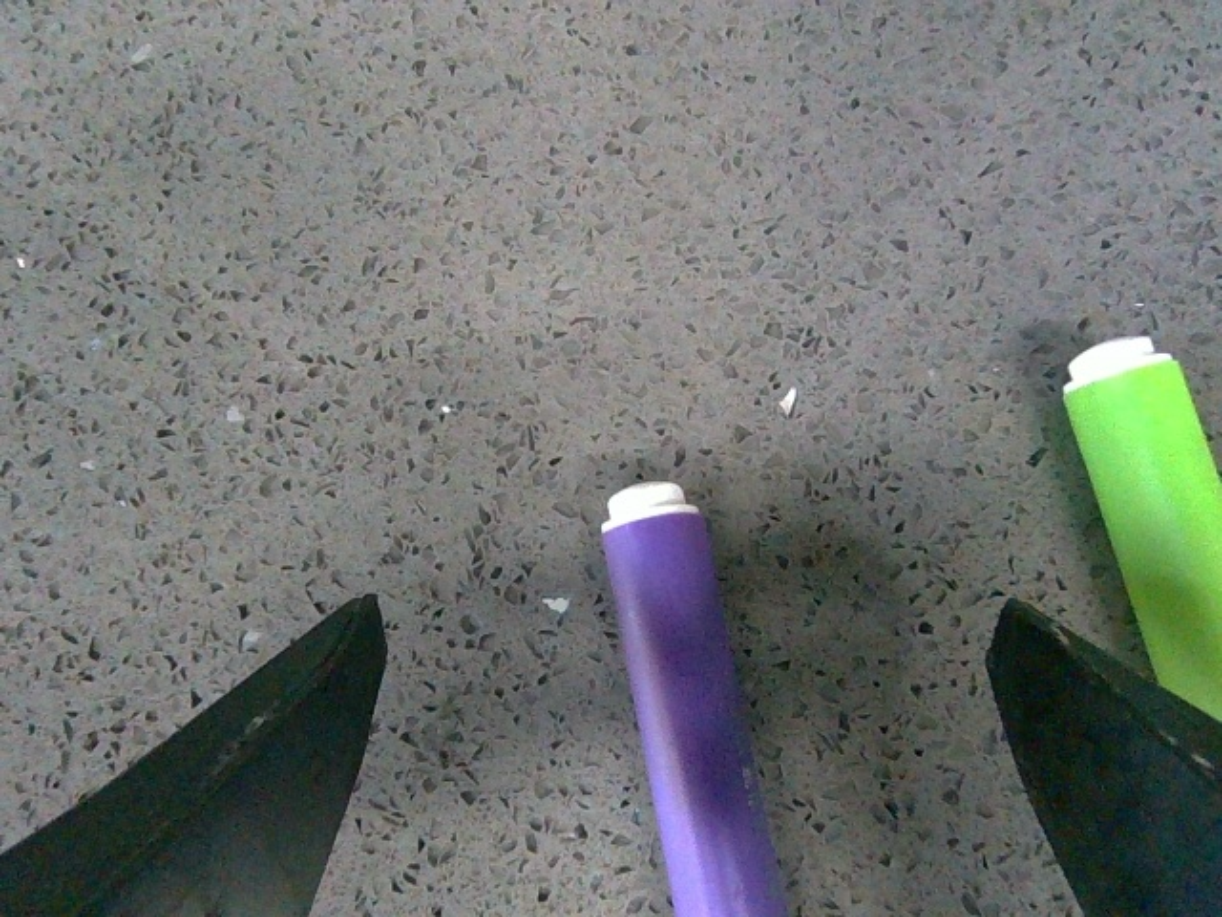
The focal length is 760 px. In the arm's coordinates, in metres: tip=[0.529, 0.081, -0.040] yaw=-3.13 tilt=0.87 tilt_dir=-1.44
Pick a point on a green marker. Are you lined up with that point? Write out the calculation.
Green marker: at (1135, 419)
Where the gripper would land if lowered vertically: (679, 639)
Error right in the image ≈ 0.067 m
Error up in the image ≈ 0.031 m
Image right, in the arm's axes = (cos(yaw), sin(yaw)) = (cos(-3.13), sin(-3.13)) = (-1.000, -0.012)
Image up, in the arm's axes = (-sin(yaw), cos(yaw)) = (0.012, -1.000)
Move = error right × image right + error up × image up = 0.067 × (-1.000, -0.012) + 0.031 × (0.012, -1.000) = (-0.067, -0.032) m
Target = tip + move = (0.529, 0.081) + (-0.067, -0.032) = (0.462, 0.049) m
Length of the move = √((-0.067)² + (-0.032)²) = 0.074 m
Lined up (within 0.02 m)? 0.074 ≥ 0.02, so no
